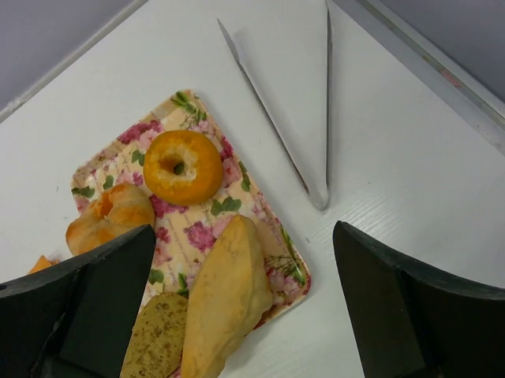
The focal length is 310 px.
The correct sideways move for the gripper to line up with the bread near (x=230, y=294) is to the left.
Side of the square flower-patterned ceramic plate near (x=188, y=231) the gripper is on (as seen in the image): right
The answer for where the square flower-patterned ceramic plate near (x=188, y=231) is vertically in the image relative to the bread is up.
